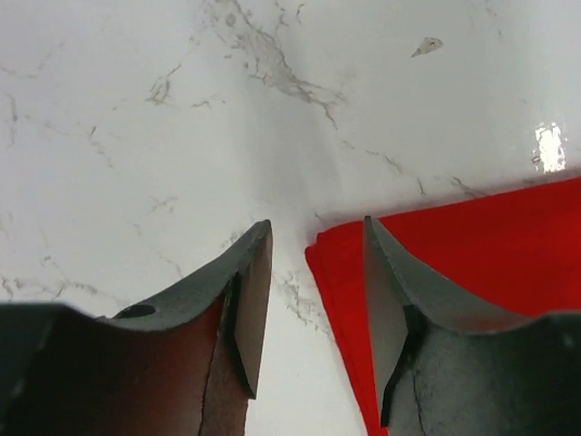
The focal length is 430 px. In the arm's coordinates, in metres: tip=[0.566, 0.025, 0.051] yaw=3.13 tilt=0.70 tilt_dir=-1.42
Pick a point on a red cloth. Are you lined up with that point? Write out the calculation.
Red cloth: at (576, 243)
Where the gripper would land, going straight down: (327, 205)
Offset right in the picture ≈ 0.101 m
Offset up in the picture ≈ -0.014 m
Picture right, in the arm's axes = (cos(yaw), sin(yaw)) = (cos(3.13), sin(3.13)) = (-1.000, 0.012)
Picture up, in the arm's axes = (-sin(yaw), cos(yaw)) = (-0.012, -1.000)
Move = offset right × picture right + offset up × picture up = 0.101 × (-1.000, 0.012) + (-0.014) × (-0.012, -1.000) = (-0.101, 0.015) m
Target = tip + move = (0.566, 0.025) + (-0.101, 0.015) = (0.465, 0.040) m
Distance to move = √((-0.101)² + 0.015²) = 0.102 m
Lined up (within 0.02 m)? 0.102 ≥ 0.02, so no
